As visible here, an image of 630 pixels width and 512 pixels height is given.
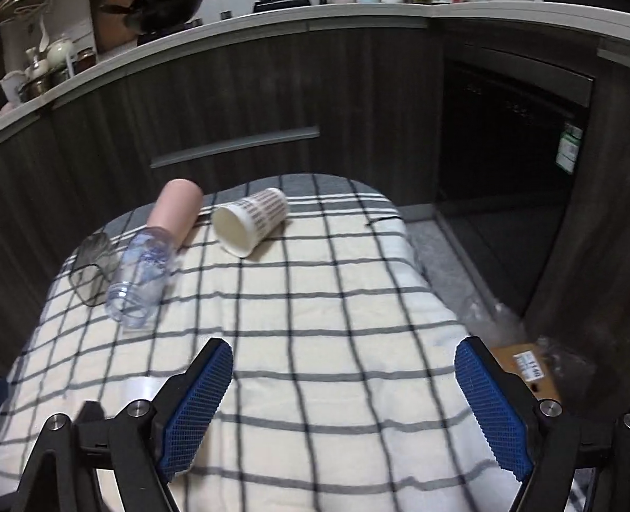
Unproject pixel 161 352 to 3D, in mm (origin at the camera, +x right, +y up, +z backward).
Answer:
(-166, -102, -307)

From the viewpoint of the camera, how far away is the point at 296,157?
39.77 inches

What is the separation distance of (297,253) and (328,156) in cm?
68.8

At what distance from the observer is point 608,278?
341mm

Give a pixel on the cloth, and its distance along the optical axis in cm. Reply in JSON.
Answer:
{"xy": [338, 313], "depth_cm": 32.2}

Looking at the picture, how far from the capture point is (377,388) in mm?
250

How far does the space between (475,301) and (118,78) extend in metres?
1.216

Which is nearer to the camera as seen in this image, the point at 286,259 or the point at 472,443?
the point at 472,443

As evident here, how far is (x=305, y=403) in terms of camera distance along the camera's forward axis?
0.250m

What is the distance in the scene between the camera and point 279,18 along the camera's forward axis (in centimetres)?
71.0

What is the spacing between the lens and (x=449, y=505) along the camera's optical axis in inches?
5.95

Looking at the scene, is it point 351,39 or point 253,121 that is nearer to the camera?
point 351,39

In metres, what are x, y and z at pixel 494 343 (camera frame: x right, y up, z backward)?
(0.396, -0.197, -0.622)

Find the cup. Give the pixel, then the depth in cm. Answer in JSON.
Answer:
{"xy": [249, 223], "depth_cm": 38.1}

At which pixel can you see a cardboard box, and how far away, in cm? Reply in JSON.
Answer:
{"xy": [530, 366], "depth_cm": 44.7}

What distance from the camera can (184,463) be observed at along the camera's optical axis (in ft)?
0.231

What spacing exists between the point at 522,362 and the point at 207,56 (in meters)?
1.072

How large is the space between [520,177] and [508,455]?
2.178 ft

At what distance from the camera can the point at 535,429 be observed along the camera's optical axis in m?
0.057

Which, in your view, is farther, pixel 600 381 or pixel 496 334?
pixel 496 334
